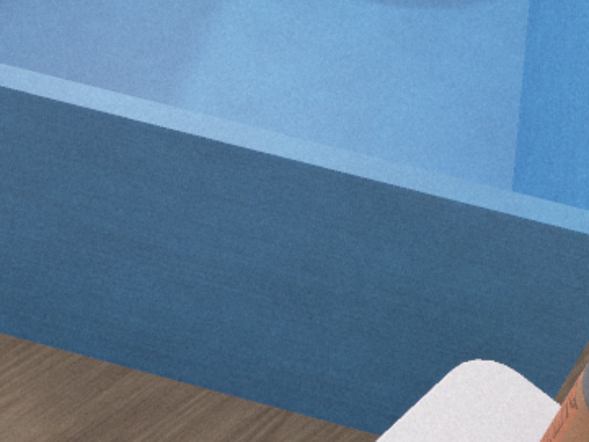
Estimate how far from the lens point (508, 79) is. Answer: 75.4 centimeters
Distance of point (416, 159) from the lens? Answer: 68.6 centimeters
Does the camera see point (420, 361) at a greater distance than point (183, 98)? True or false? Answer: false
